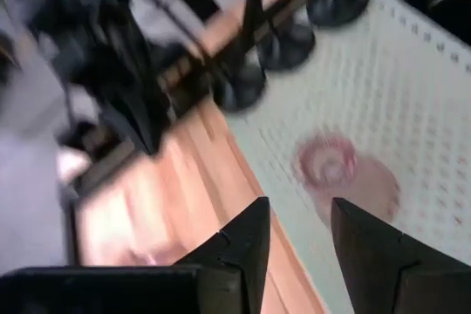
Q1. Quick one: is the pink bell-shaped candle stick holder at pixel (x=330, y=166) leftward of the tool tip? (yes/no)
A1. No

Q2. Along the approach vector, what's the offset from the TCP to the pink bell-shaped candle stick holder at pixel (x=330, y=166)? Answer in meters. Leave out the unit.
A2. 0.278

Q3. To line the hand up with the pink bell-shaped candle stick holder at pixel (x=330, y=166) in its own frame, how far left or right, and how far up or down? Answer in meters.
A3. 0.067 to the right, 0.090 down

